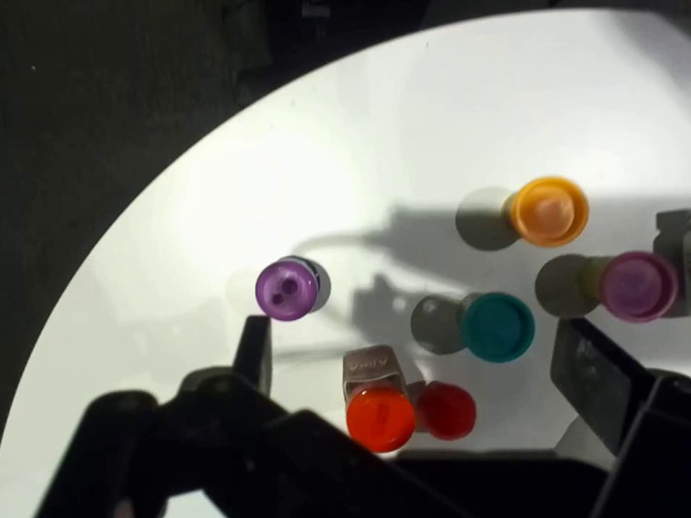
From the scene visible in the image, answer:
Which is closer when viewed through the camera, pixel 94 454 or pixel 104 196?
pixel 94 454

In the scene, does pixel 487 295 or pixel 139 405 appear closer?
pixel 139 405

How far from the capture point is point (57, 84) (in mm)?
1238

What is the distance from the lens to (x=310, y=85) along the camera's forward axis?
1.393ft

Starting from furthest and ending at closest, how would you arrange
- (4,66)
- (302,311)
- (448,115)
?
(4,66) → (448,115) → (302,311)

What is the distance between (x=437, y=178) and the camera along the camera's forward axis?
1.401ft

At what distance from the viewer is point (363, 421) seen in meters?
0.339

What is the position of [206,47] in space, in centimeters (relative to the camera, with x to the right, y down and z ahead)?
(-32.6, -49.7, 122.7)

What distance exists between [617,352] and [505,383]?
314 mm

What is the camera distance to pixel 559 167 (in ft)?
1.398

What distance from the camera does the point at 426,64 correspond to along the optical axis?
0.422m

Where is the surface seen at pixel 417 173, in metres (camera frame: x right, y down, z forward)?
(0.057, -0.068, 0.427)

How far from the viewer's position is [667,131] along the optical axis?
42.4cm

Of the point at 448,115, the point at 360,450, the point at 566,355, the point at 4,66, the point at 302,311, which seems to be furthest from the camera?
the point at 4,66

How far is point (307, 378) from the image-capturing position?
1.432ft

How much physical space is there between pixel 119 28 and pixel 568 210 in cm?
121.0

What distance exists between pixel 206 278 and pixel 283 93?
16.4 centimetres

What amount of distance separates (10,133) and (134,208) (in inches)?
42.28

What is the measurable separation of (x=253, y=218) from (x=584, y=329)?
31.8cm

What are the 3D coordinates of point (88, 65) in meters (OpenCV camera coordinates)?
(-0.616, -0.463, 1.233)

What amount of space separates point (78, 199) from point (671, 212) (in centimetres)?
123.7

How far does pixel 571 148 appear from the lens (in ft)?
1.394

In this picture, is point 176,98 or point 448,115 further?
point 176,98
